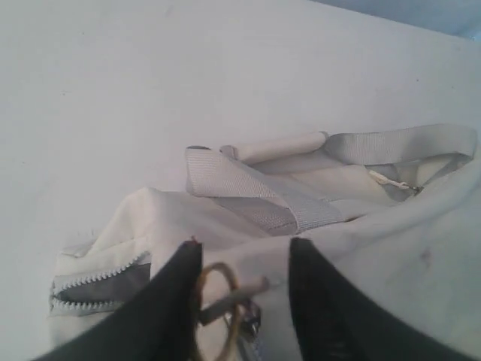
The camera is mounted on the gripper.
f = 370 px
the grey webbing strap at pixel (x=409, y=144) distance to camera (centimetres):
42.2
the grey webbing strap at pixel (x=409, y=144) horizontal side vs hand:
right
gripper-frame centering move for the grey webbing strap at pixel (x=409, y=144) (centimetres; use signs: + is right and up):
(19.2, -5.6)
